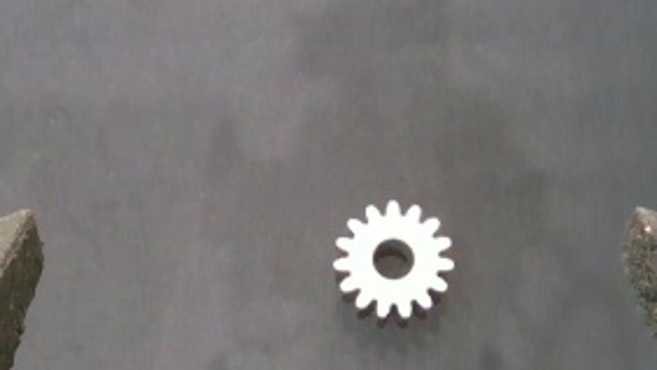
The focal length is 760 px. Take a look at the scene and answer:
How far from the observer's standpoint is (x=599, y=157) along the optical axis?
12.02 inches

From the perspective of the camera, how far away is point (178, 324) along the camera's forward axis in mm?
290

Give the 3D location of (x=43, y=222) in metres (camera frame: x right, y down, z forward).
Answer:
(-0.118, 0.015, 0.302)

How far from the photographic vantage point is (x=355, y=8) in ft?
1.063

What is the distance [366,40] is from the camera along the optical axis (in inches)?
12.61

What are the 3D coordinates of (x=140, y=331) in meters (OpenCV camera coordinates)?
(-0.074, 0.058, 0.290)

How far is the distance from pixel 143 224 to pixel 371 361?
10.6cm

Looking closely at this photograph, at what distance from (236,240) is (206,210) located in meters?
0.018

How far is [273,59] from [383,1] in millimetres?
51

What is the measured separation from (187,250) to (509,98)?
141 mm

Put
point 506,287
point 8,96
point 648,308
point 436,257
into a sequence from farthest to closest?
point 8,96 > point 506,287 > point 436,257 > point 648,308

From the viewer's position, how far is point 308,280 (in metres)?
0.294

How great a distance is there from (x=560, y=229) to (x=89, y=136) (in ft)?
0.629

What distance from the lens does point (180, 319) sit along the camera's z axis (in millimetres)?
291

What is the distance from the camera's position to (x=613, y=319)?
0.945 feet

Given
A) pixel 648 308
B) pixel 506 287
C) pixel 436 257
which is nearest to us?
pixel 648 308

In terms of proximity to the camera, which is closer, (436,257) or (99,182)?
(436,257)

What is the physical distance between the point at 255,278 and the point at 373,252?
1.99 inches

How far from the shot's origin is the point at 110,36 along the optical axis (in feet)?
1.061

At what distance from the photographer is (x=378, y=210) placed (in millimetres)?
301

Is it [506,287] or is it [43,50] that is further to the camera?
[43,50]

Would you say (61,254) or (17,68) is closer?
(61,254)

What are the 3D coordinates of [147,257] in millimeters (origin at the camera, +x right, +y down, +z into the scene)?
(-73, 29, 298)
